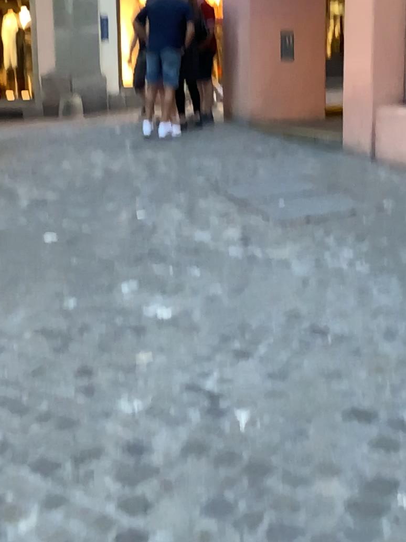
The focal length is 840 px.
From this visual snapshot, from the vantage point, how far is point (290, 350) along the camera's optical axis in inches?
130

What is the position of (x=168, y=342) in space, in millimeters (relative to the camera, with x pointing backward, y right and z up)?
(-3483, -143, -294)

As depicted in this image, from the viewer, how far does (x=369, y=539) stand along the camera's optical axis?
82.1 inches

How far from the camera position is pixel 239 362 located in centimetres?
323

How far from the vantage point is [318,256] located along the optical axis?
4.61 m

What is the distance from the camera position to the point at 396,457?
8.00ft

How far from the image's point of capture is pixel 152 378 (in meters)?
3.15

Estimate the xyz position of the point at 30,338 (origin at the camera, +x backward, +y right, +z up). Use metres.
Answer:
(-3.67, -0.75, -0.30)

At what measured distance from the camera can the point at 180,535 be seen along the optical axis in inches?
85.5

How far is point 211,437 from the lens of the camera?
267 centimetres

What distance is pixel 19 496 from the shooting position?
2.41 m
